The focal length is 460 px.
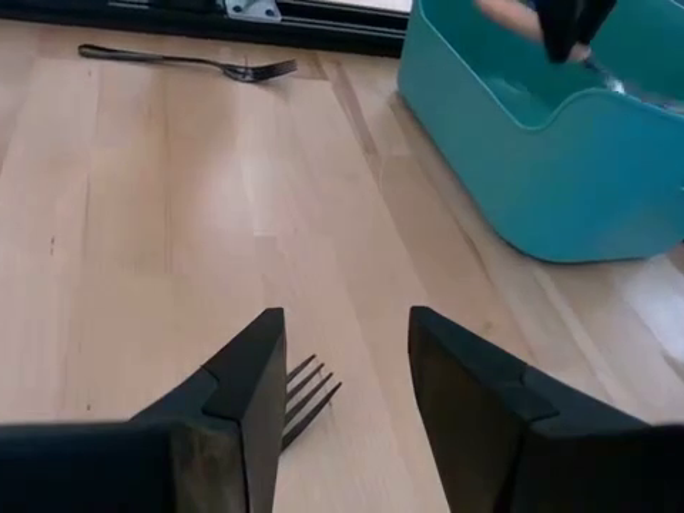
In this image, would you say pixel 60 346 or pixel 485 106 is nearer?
pixel 60 346

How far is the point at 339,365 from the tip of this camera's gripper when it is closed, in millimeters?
122

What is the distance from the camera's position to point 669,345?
0.30 meters

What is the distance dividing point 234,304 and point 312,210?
0.09m

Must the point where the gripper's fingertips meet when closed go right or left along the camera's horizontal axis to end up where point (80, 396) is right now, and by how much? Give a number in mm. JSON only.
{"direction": "left", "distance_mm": 108}

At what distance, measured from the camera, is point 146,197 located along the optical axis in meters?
0.26

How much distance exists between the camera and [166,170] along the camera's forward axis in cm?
28.4

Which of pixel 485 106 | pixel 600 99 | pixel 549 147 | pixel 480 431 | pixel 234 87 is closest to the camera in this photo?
pixel 480 431

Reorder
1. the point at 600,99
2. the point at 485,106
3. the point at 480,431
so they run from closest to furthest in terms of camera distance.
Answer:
the point at 480,431 → the point at 600,99 → the point at 485,106

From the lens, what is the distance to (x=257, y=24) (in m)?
0.41

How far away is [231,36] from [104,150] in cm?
19.1

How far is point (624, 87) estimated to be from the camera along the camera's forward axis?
16.01 inches

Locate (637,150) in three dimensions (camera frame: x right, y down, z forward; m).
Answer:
(0.143, -0.052, 0.241)

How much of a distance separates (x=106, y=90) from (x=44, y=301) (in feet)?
0.61

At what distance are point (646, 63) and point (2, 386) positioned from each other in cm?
48.0

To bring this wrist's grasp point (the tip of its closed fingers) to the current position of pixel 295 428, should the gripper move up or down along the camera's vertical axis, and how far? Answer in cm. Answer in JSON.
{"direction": "down", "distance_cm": 5.5}

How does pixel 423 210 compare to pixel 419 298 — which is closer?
pixel 419 298

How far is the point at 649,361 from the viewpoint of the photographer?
0.936ft

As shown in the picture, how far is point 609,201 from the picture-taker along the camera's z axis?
271mm

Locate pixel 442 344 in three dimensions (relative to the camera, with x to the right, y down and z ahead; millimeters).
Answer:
(18, 16, 87)

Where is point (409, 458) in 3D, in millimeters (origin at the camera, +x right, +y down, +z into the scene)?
(29, 88, 206)

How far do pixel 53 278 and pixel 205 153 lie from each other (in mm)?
131

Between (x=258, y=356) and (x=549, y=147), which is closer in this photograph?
(x=258, y=356)

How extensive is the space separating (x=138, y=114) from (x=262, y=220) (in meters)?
0.13

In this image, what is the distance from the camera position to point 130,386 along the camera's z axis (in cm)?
19.1

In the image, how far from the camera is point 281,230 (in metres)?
0.28

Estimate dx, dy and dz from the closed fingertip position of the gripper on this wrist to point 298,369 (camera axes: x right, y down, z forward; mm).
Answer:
(-21, 34, 109)
